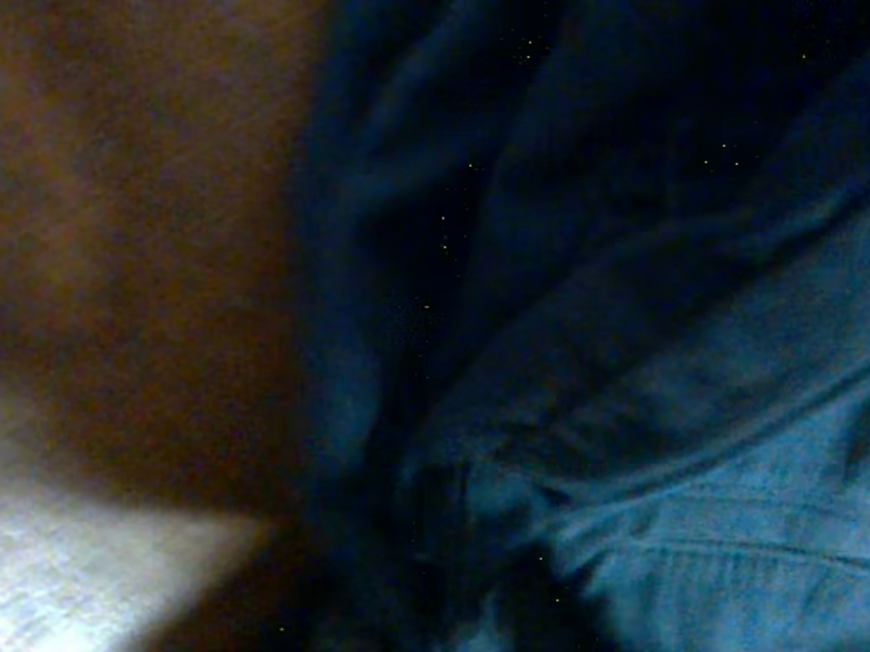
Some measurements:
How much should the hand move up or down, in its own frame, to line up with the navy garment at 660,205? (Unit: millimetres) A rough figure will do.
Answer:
up: 49 millimeters
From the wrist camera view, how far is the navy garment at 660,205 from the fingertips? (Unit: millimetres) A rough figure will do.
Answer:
about 64 millimeters
